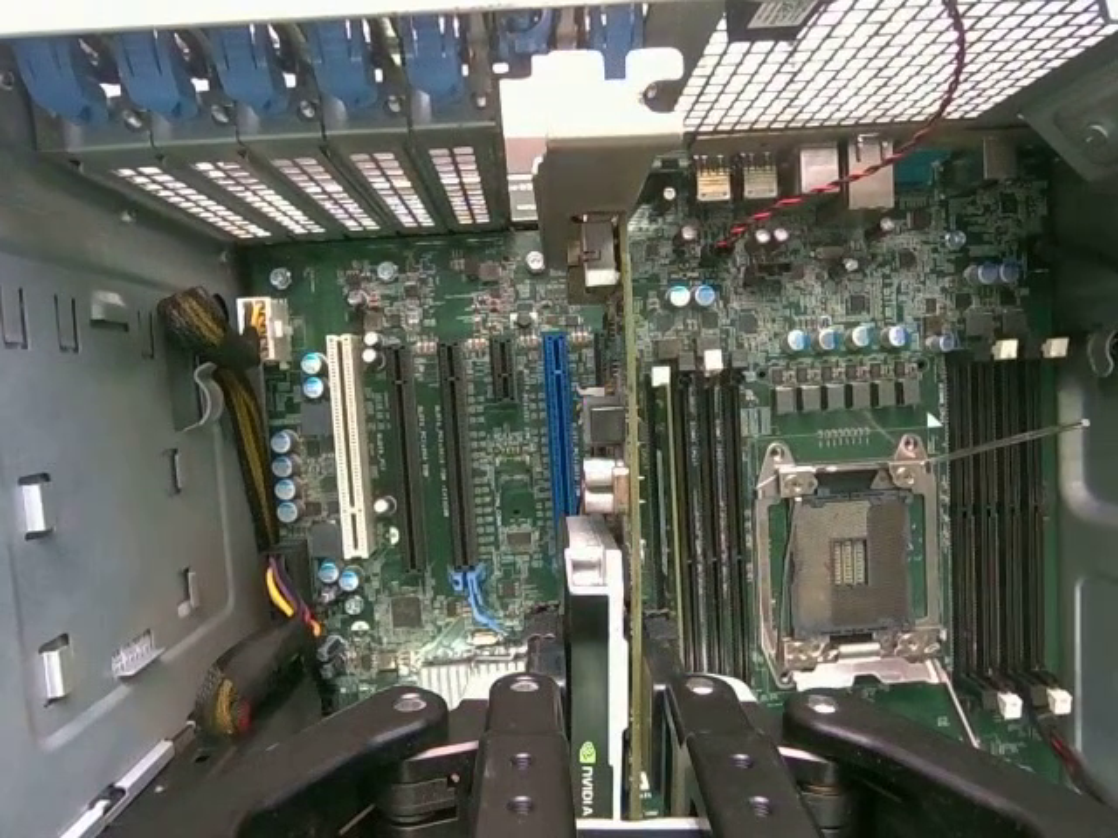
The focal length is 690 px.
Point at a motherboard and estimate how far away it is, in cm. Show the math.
Location: (441, 397)
Endpoints: (273, 464), (1044, 470)
Size in the image = sqrt((1044 - 273)^2 + (470 - 464)^2) = 771 px
Real size ≈ 31.1 cm
Distance = focal length * real size / size in the image = 690 * 31.1 / 771 = 27.8 cm
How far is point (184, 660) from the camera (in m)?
0.21
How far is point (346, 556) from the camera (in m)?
0.26
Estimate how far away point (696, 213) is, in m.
0.27
